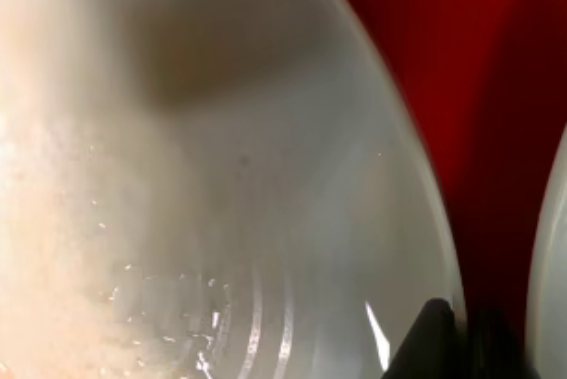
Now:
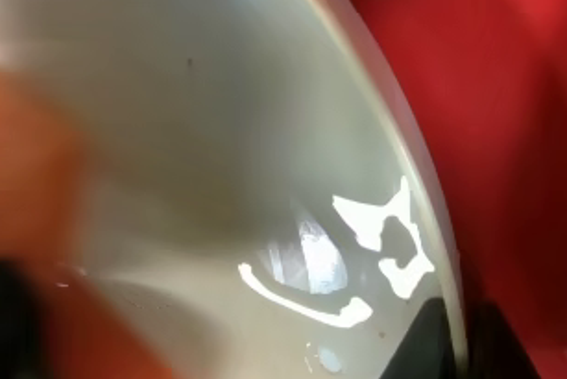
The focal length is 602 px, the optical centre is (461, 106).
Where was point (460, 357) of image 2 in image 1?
on the gripper
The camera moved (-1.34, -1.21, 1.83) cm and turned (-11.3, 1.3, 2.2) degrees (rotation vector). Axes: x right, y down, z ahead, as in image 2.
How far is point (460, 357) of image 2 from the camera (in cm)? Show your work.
In image 1: it moves with the camera, so can't triangulate
Depth ≈ 8.8 cm
